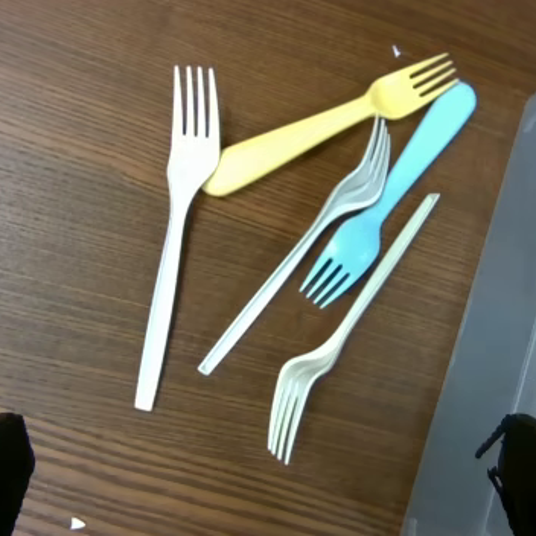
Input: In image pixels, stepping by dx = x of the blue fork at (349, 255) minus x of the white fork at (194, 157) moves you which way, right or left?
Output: Right
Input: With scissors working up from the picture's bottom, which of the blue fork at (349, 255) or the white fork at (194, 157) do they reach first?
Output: The blue fork
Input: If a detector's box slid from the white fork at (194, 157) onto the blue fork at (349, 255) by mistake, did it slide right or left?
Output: Right
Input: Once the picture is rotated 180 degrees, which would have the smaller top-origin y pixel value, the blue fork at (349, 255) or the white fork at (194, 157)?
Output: The blue fork
